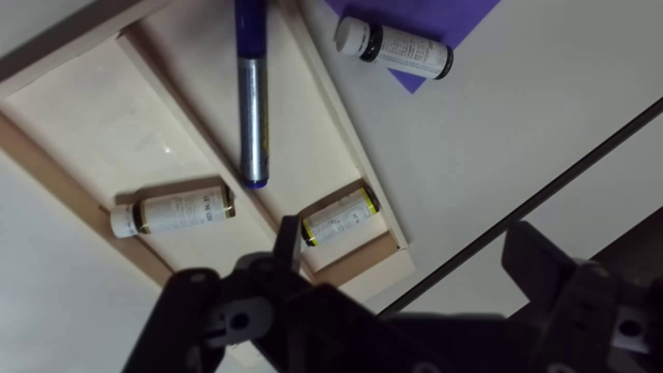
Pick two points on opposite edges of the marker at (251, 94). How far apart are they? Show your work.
Actual size: about 1.8 cm
Opposite edges: (238, 94), (267, 94)
Size in pixels = 267 - 238 = 29 px
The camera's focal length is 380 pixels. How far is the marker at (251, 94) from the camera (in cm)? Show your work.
Distance = focal length * actual size / size in pixels = 380 * 1.8 / 29 = 23.6 cm
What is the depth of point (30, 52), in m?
0.208
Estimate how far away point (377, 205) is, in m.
0.311
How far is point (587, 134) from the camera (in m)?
0.368
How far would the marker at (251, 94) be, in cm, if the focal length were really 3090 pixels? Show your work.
Distance = focal length * actual size / size in pixels = 3090 * 1.8 / 29 = 191.8 cm
